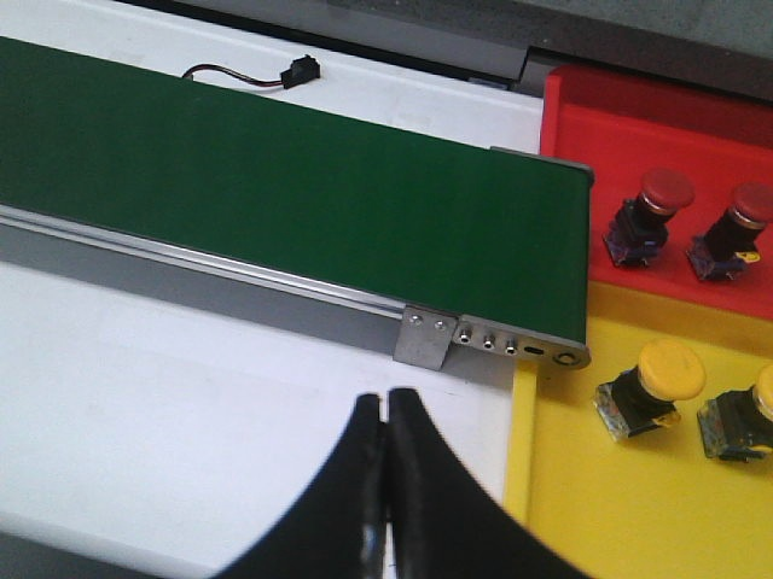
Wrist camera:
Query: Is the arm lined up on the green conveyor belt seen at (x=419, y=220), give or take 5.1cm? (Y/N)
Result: Y
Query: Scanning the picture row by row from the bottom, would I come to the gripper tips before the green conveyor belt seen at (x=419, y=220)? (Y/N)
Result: Y
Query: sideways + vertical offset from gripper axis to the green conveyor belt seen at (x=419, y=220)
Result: 2.0cm to the right, 3.3cm down
